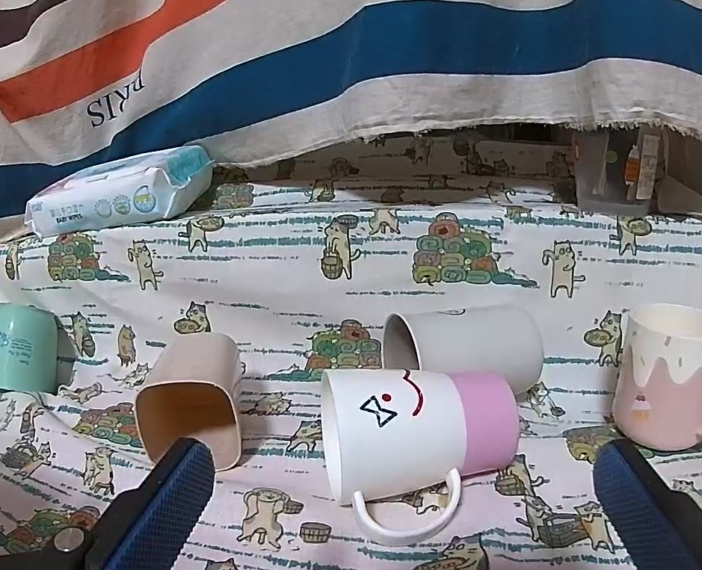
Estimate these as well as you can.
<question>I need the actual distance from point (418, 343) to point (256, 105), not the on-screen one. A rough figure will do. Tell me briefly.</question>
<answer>Close to 0.28 m.</answer>
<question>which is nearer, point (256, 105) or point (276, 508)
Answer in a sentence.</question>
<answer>Point (276, 508) is closer.</answer>
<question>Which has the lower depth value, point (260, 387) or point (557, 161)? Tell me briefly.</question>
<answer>Point (260, 387), it seems.</answer>
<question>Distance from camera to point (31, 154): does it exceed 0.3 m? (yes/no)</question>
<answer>yes</answer>
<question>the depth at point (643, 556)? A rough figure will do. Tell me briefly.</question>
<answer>About 0.07 m.</answer>
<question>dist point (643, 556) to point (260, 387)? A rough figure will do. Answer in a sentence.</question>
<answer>It's about 0.37 m.</answer>
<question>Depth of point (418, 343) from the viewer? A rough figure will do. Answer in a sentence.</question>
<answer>It's roughly 0.32 m from the lens.</answer>
